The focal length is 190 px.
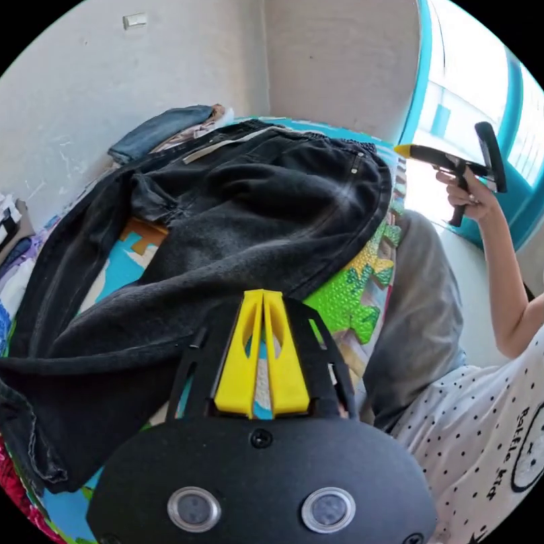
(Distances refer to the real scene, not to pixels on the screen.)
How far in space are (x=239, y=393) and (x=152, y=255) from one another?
0.242 metres

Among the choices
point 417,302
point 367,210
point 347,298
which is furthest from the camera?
point 417,302

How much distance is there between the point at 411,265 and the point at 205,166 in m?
0.426

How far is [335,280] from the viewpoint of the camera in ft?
0.609

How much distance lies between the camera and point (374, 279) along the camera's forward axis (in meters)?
0.188

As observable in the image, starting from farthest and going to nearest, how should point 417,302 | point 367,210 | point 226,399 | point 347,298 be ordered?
point 417,302 > point 367,210 > point 347,298 > point 226,399

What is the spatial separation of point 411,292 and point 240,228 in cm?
29.2

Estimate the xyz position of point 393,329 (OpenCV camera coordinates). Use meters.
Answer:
(0.207, 0.093, 0.275)

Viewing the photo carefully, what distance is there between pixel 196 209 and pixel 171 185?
93 mm

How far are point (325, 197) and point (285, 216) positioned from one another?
56mm

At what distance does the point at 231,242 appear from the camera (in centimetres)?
22.2

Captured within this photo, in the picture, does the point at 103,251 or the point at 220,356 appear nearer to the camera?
the point at 220,356

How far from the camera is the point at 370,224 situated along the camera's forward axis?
8.18 inches

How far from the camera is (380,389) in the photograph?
0.279 meters

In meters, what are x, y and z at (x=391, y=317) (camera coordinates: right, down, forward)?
(0.204, 0.074, 0.278)

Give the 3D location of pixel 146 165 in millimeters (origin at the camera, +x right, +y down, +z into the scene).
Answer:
(-267, -236, 320)

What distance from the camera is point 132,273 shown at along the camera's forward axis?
8.66 inches

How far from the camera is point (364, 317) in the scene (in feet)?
0.538

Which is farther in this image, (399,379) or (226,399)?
(399,379)

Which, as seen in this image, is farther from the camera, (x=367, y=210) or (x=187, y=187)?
(x=187, y=187)

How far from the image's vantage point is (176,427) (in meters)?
0.041

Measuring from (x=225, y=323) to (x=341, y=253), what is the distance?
0.482 ft

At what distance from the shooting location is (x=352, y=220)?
0.213 meters
